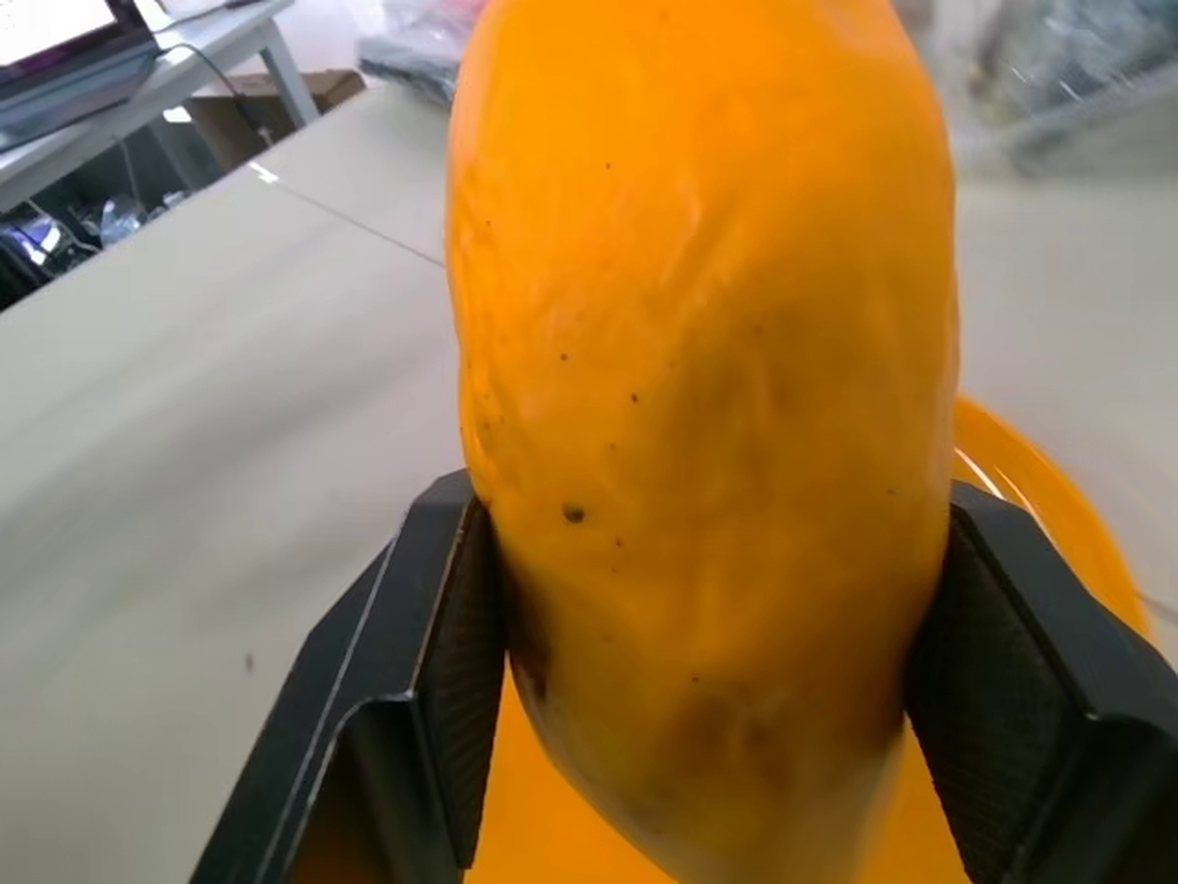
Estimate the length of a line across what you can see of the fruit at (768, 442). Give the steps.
Real span ≈ 4.5 cm
Edges: (464, 442), (952, 442)
Span in the image = 952 - 464 = 488 px
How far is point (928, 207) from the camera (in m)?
0.060
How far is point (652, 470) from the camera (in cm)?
5.8
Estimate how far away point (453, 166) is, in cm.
6.8
